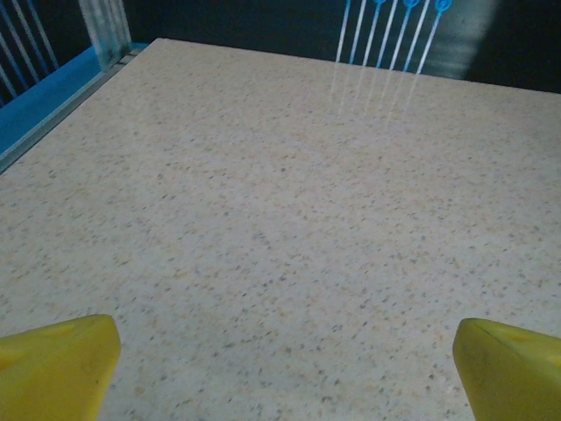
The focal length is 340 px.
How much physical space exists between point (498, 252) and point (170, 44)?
1.510ft

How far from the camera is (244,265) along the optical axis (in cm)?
22.8

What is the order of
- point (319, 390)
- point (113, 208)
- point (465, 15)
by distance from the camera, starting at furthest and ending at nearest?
point (465, 15) → point (113, 208) → point (319, 390)

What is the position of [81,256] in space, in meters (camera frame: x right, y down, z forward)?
(-0.132, 0.031, 0.224)

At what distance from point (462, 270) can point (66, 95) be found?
47.9 centimetres

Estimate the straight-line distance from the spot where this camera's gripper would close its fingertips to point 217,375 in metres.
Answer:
0.107

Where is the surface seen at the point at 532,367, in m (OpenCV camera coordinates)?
(0.049, 0.031, 0.066)

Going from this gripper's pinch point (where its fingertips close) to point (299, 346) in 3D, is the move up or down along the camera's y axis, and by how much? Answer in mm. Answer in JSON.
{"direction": "down", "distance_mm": 43}

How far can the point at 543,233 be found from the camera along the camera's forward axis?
26.8 centimetres

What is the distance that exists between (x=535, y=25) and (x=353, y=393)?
1.535 feet

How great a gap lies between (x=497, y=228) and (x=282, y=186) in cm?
17.5

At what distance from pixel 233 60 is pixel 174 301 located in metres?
0.345

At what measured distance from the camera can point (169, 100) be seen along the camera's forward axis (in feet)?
1.202

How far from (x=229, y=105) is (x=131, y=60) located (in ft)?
0.660

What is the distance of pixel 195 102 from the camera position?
0.367 metres

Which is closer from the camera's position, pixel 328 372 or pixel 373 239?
pixel 328 372

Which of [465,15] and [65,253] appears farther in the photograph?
[465,15]

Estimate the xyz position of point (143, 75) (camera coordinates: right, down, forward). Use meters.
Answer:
(-0.162, -0.159, 0.401)

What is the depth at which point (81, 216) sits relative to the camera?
0.811ft

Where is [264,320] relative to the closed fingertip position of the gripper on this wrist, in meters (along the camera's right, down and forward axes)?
(-0.011, 0.031, 0.109)

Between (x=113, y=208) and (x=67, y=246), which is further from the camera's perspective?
(x=113, y=208)

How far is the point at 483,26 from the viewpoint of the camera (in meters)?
0.410

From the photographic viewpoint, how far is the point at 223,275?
0.222m

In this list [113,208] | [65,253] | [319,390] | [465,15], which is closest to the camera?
[319,390]

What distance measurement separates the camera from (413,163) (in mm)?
320

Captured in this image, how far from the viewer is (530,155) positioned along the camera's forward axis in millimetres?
344

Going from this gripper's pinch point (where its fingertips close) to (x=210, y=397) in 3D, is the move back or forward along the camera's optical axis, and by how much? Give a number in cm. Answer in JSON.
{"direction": "forward", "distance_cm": 7.9}
